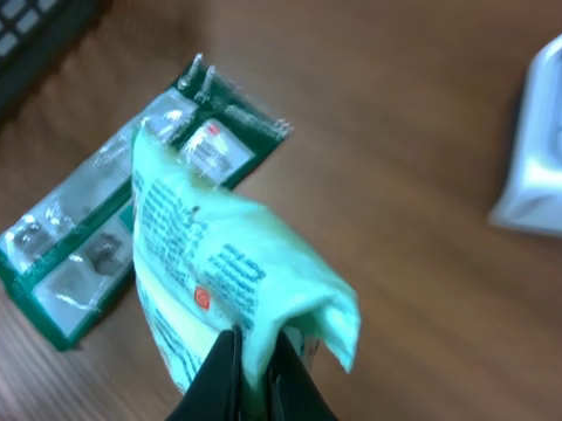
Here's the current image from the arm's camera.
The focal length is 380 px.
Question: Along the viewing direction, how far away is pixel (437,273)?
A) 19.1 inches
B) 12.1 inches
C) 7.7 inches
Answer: B) 12.1 inches

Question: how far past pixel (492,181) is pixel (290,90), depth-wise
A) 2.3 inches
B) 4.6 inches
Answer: A) 2.3 inches

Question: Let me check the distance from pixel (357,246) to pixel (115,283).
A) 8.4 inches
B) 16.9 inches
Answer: A) 8.4 inches

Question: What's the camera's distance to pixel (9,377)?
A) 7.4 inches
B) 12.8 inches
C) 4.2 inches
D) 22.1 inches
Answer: B) 12.8 inches

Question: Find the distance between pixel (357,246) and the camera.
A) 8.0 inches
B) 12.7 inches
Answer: B) 12.7 inches

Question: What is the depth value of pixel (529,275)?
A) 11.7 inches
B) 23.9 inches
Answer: A) 11.7 inches

